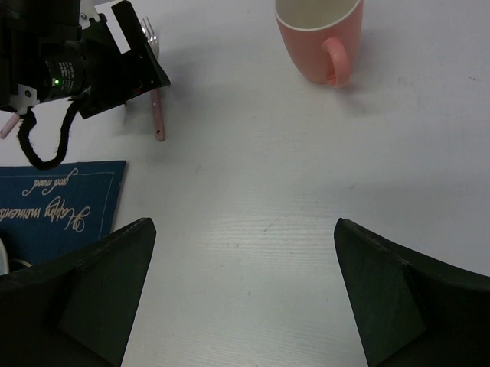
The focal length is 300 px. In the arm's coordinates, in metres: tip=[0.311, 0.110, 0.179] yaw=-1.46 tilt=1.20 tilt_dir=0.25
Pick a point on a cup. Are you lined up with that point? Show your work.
Cup: at (320, 30)
Going straight down, the gripper lands at: (301, 254)
Error right in the image ~ 0.044 m
Error up in the image ~ 0.185 m
Image right, in the arm's axes = (cos(yaw), sin(yaw)) = (cos(-1.46), sin(-1.46)) = (0.111, -0.994)
Image up, in the arm's axes = (-sin(yaw), cos(yaw)) = (0.994, 0.111)
Move = error right * image right + error up * image up = 0.044 * (0.111, -0.994) + 0.185 * (0.994, 0.111) = (0.189, -0.023) m
Target = tip + move = (0.311, 0.110) + (0.189, -0.023) = (0.500, 0.087) m
Distance to move = sqrt(0.189**2 + (-0.023)**2) = 0.190 m
Lined up (within 0.02 m)? 0.190 >= 0.02, so no
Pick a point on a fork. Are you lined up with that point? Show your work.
Fork: at (155, 102)
Going straight down, the gripper lands at: (301, 254)
Error right in the image ~ -0.193 m
Error up in the image ~ 0.217 m
Image right, in the arm's axes = (cos(yaw), sin(yaw)) = (cos(-1.46), sin(-1.46)) = (0.111, -0.994)
Image up, in the arm's axes = (-sin(yaw), cos(yaw)) = (0.994, 0.111)
Move = error right * image right + error up * image up = -0.193 * (0.111, -0.994) + 0.217 * (0.994, 0.111) = (0.194, 0.216) m
Target = tip + move = (0.311, 0.110) + (0.194, 0.216) = (0.505, 0.326) m
Distance to move = sqrt(0.194**2 + 0.216**2) = 0.290 m
Lined up (within 0.02 m)? 0.290 >= 0.02, so no
